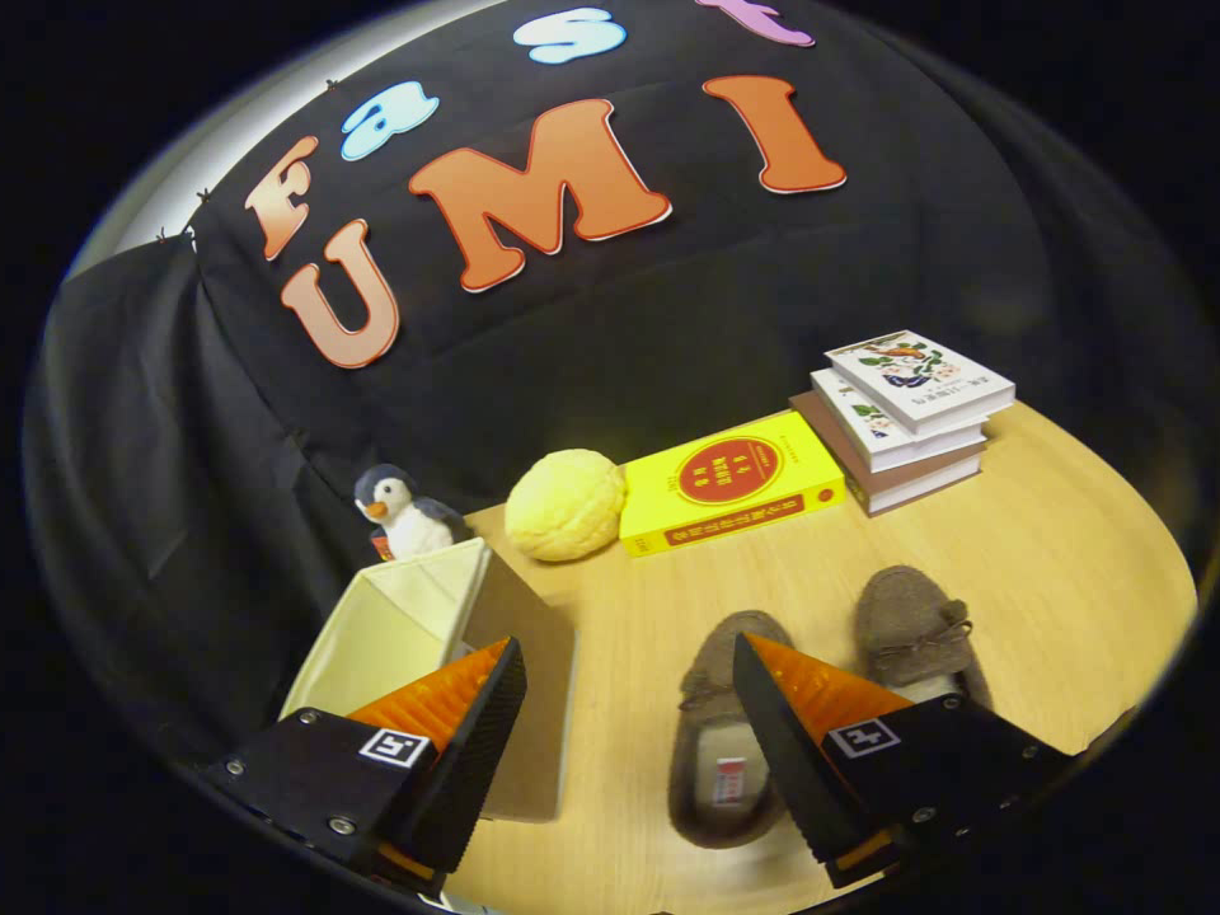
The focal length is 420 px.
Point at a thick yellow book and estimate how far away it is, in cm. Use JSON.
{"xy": [747, 478], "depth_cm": 45.9}
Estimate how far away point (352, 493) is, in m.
0.872
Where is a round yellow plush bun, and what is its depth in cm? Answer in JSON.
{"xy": [561, 516], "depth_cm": 45.8}
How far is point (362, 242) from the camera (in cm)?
52.5
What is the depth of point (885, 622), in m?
0.226
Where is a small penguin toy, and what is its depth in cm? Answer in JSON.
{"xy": [420, 522], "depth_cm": 56.0}
